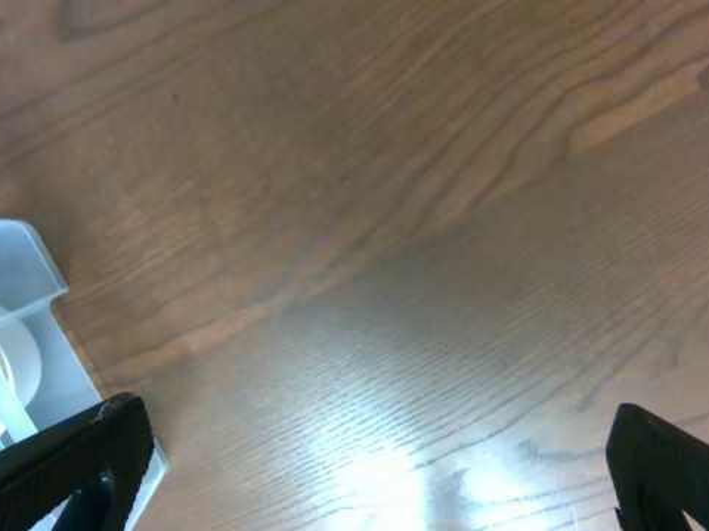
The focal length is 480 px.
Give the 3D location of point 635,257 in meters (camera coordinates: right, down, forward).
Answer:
(0.207, -0.006, 0.343)

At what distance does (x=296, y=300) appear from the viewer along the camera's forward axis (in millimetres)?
369

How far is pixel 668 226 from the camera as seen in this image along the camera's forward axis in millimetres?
338

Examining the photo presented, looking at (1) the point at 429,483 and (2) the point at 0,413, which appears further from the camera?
(1) the point at 429,483

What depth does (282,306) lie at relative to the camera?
37.0cm

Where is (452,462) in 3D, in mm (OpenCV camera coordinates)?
(79, 157, 378)

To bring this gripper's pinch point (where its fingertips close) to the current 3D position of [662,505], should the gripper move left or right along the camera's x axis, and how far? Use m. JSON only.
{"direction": "right", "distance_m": 0.047}

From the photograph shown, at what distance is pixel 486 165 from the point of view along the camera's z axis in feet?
1.122

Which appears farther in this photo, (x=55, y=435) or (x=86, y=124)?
(x=86, y=124)

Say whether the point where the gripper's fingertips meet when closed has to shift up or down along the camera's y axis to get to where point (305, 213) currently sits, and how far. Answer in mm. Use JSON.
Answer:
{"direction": "up", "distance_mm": 73}

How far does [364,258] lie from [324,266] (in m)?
0.031

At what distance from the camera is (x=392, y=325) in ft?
1.199

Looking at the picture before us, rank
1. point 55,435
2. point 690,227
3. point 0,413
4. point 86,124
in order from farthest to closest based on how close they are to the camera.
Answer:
point 86,124
point 690,227
point 0,413
point 55,435

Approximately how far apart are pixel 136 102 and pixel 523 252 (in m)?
0.306

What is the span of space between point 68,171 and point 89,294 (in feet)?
0.311

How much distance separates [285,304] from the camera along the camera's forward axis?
14.56 inches

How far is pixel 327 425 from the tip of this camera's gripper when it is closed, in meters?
0.303

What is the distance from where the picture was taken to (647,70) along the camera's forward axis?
323 mm

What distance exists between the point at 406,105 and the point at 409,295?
0.139 meters

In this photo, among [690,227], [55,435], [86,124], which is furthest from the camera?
[86,124]

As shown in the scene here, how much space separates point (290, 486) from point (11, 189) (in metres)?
0.319

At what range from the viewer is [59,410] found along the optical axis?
39.4cm

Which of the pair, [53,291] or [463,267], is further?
[53,291]

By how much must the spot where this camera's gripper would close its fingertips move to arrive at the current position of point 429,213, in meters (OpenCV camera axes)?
(0.052, -0.073, 0.256)

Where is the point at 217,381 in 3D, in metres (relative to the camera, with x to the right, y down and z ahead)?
(-0.108, 0.092, 0.384)

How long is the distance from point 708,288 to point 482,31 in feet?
0.820

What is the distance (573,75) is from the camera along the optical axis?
0.328m
